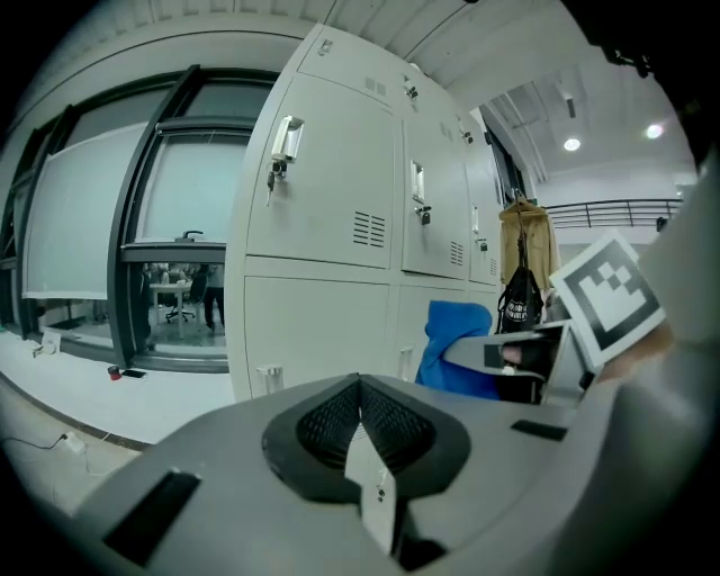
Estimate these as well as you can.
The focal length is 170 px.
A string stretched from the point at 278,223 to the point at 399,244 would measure 0.237 m.
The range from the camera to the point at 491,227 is 0.555 m.
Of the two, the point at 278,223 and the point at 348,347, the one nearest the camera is the point at 278,223.
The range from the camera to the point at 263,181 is 0.222 m.
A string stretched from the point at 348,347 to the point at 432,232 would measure 0.331 m.
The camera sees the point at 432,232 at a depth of 0.387 m.
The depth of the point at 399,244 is 0.346 m.
